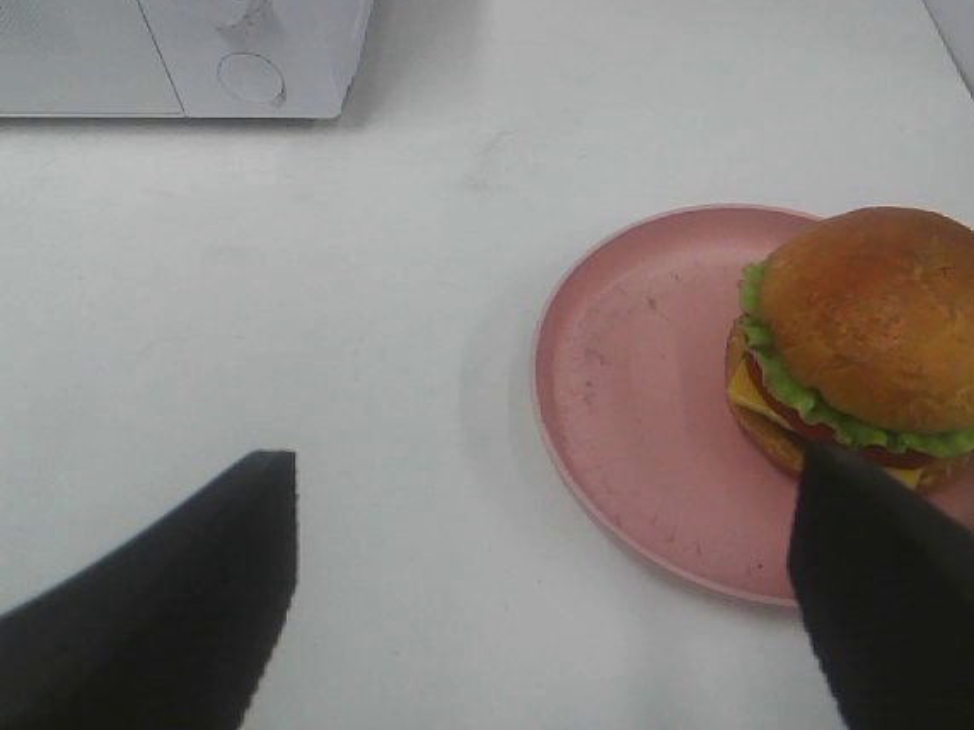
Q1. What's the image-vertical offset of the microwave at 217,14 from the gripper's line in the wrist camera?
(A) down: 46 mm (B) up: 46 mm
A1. (B) up: 46 mm

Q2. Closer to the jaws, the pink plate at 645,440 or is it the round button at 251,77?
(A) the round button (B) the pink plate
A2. (B) the pink plate

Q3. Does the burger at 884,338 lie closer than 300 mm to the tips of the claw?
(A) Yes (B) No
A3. (A) Yes

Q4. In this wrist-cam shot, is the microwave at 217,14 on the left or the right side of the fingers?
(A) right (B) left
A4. (B) left

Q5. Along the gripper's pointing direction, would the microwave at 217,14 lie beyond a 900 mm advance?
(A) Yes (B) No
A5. (B) No

